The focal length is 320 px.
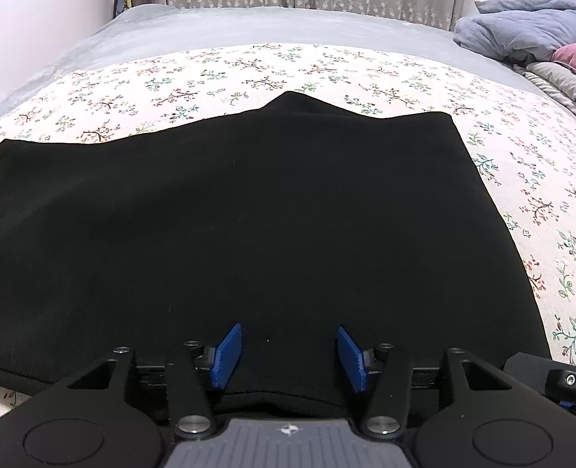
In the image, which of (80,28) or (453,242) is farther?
(80,28)

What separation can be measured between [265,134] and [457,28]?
1101mm

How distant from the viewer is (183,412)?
0.060m

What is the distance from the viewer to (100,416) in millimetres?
54

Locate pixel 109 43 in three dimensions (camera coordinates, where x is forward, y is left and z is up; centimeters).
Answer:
(66.0, 48.7, 53.1)

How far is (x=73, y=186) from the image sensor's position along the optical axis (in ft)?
0.687

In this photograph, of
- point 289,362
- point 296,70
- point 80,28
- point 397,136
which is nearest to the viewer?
point 289,362

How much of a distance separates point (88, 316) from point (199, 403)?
11.7cm

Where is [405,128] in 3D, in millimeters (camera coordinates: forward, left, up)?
(280, -111, 102)

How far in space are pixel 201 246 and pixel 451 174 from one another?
0.199 m

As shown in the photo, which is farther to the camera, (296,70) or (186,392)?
(296,70)

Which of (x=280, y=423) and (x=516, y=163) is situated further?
(x=516, y=163)

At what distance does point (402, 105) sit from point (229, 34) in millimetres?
458

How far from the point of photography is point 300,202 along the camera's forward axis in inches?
8.02

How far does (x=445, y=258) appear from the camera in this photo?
0.179 m

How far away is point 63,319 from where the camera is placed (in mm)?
139

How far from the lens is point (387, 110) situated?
1.088 ft

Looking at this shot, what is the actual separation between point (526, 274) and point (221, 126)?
0.270 m

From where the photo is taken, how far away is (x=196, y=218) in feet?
0.630

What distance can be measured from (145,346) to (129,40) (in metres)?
0.833

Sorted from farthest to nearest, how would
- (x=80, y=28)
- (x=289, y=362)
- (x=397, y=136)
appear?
(x=80, y=28)
(x=397, y=136)
(x=289, y=362)

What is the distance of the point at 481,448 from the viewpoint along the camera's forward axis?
4.4 cm

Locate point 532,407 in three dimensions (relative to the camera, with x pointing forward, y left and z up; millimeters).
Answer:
(50, -57, -39)
